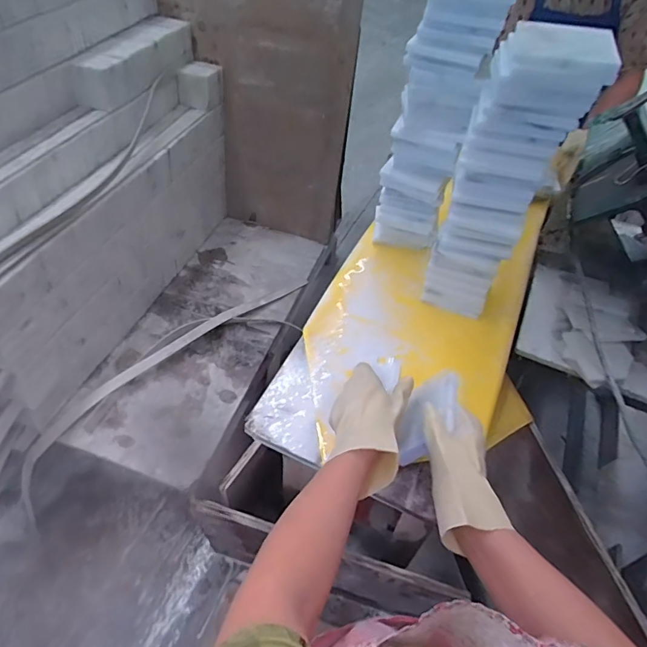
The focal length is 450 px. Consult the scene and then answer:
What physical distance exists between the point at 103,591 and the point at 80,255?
84.7 centimetres

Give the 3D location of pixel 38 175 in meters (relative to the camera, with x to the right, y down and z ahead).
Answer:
(-0.652, -0.339, 1.028)

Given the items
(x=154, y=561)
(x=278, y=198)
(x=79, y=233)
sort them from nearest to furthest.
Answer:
1. (x=79, y=233)
2. (x=154, y=561)
3. (x=278, y=198)

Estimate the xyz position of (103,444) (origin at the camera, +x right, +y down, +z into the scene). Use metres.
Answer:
(-0.557, 0.307, 1.136)

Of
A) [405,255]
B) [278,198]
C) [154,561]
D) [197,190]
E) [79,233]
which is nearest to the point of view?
[405,255]

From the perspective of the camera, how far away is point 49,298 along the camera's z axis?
1.034 m

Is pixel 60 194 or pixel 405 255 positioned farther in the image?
pixel 60 194

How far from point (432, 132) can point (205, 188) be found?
103.4cm

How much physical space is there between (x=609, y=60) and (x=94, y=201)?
1.038 m

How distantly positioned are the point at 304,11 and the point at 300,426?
3.755 ft

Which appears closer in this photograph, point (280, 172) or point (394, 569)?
point (394, 569)

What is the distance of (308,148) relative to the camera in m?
1.481

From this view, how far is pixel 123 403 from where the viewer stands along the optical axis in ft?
4.013

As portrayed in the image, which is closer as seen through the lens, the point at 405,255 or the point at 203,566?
the point at 405,255

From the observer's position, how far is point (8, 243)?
0.985 metres

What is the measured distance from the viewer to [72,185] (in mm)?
1125

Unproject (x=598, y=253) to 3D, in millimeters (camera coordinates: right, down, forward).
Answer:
(519, -132, 847)

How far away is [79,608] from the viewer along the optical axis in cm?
113.5

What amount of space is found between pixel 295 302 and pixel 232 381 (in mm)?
365

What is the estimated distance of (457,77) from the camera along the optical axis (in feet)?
1.933

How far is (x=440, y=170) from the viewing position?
0.690 meters

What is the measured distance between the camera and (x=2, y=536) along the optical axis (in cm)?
124.4

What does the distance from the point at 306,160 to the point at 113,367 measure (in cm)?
89.6
